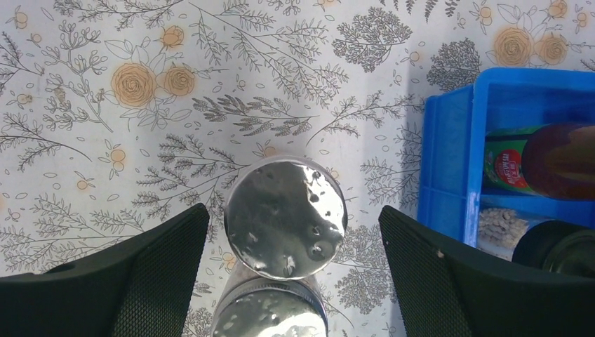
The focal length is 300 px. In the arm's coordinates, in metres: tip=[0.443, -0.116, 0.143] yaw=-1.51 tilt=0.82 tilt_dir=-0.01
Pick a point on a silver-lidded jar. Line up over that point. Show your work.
Silver-lidded jar: at (285, 210)
Where the gripper would land: (294, 209)
Gap right in the picture ≈ -0.005 m
Gap up in the picture ≈ 0.002 m
Picture right, in the arm's axes = (cos(yaw), sin(yaw)) = (cos(-1.51), sin(-1.51)) = (0.061, -0.998)
Picture up, in the arm's axes = (-sin(yaw), cos(yaw)) = (0.998, 0.061)
Move = gap right × picture right + gap up × picture up = -0.005 × (0.061, -0.998) + 0.002 × (0.998, 0.061) = (0.002, 0.005) m
Goal = tip + move = (0.443, -0.116) + (0.002, 0.005) = (0.445, -0.111) m
Distance to move = √(0.002² + 0.005²) = 0.005 m
Lined up to begin with (within 0.02 m)? 0.005 < 0.02, so yes
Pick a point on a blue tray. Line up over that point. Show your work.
Blue tray: at (517, 97)
Where the gripper would land: (294, 209)
Gap right in the picture ≈ 0.188 m
Gap up in the picture ≈ 0.075 m
Picture right, in the arm's axes = (cos(yaw), sin(yaw)) = (cos(-1.51), sin(-1.51)) = (0.061, -0.998)
Picture up, in the arm's axes = (-sin(yaw), cos(yaw)) = (0.998, 0.061)
Move = gap right × picture right + gap up × picture up = 0.188 × (0.061, -0.998) + 0.075 × (0.998, 0.061) = (0.086, -0.183) m
Goal = tip + move = (0.443, -0.116) + (0.086, -0.183) = (0.529, -0.299) m
Distance to move = √(0.086² + (-0.183)²) = 0.202 m
Lined up to begin with (within 0.02 m)? 0.202 ≥ 0.02, so no
